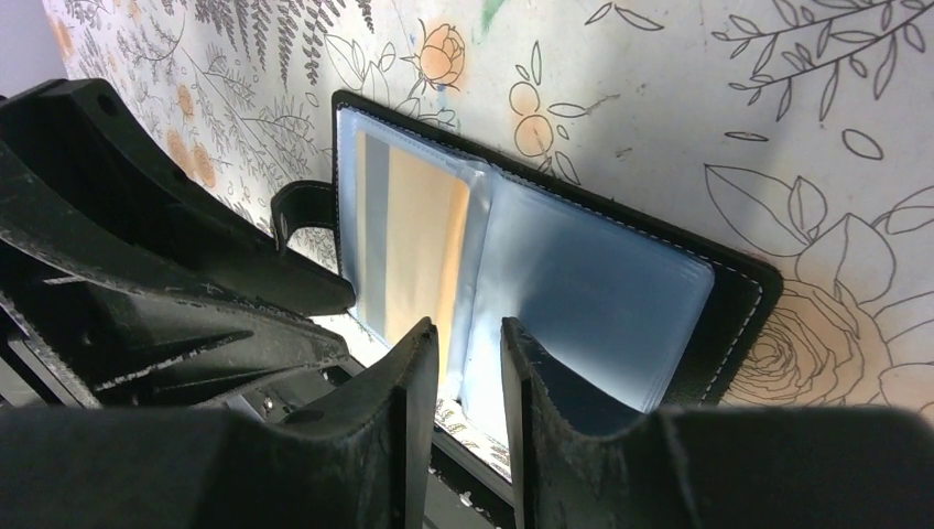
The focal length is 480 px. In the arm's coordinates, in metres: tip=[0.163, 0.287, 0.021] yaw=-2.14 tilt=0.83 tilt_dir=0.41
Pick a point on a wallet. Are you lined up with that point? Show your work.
Wallet: pixel (481, 243)
Where the gripper would land if lowered straight down: (488, 317)
Offset right in the picture: about -0.003 m
Offset up in the picture: about 0.025 m
Picture right, in the arm's axes = (cos(yaw), sin(yaw)) = (cos(-2.14), sin(-2.14)) = (-0.539, -0.842)
Picture up, in the arm's axes = (-sin(yaw), cos(yaw)) = (0.842, -0.539)
Move = offset right * picture right + offset up * picture up = -0.003 * (-0.539, -0.842) + 0.025 * (0.842, -0.539) = (0.023, -0.011) m
Goal = tip + move = (0.163, 0.287) + (0.023, -0.011) = (0.186, 0.276) m
Distance to move = sqrt(0.023^2 + (-0.011)^2) = 0.025 m
Lined up (within 0.02 m)? 0.025 >= 0.02, so no
